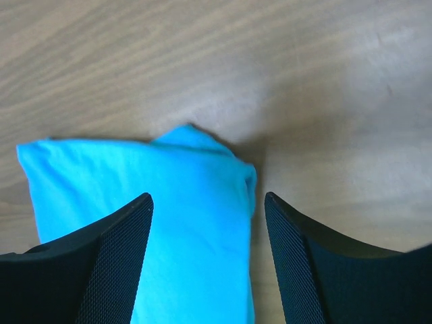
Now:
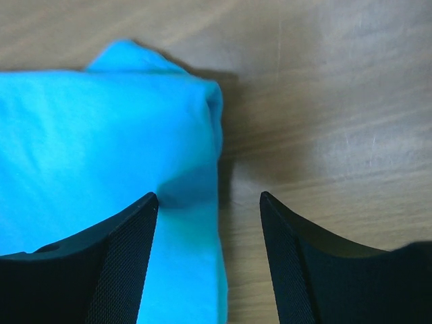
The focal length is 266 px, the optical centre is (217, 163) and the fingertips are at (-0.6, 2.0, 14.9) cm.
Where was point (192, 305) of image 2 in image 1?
out of view
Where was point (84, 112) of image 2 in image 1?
[151, 173]
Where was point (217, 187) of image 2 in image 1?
[249, 237]
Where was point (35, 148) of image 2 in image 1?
[112, 196]
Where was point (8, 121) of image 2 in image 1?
[94, 174]
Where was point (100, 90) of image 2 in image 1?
[163, 158]
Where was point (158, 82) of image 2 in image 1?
[207, 158]
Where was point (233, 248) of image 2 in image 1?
[261, 284]
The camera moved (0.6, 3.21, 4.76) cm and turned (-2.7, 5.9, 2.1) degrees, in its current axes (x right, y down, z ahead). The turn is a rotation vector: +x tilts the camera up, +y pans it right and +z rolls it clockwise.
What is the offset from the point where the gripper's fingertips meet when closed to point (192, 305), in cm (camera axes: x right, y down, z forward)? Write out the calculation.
Match in image 1: out of view, so can't triangulate
Depth by eye ~ 17.9 cm
Right of the camera = (x - centre x) * depth / focal length = (192 - 217) * 17.9 / 266 = -1.7 cm
Down from the camera = (y - centre y) * depth / focal length = (305 - 163) * 17.9 / 266 = 9.6 cm
Offset = (right, down, depth) - fingertips = (-1.7, 9.6, 17.9) - (-0.6, 2.0, 14.9) = (-1.1, 7.6, 3.0) cm
Between the fingers? no
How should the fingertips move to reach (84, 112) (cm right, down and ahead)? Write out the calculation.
Match in image 1: (151, 173)
Lens distortion: small
Without the rotation = (151, 173) rotated by (2.7, -5.9, -2.1) degrees = (121, 164)
Parallax in y = 164 - 112 = 52 px
Pixels from centre = 164 - 163 = 1 px
Depth = (focal length * move down - pixels from centre * move ahead) / parallax = (266 * 3.21 - 1 * 4.76) / 52 = (853.86 - 4.76) / 52 = 849.1 / 52 = 16.3 cm
Right of the camera ~ -8.3 cm
Down from the camera ~ -3.2 cm
Offset = (right, down, depth) - fingertips = (-8.3, -3.2, 16.3) - (-0.6, 2.0, 14.9) = (-7.7, -5.2, 1.4) cm
Between the fingers? no
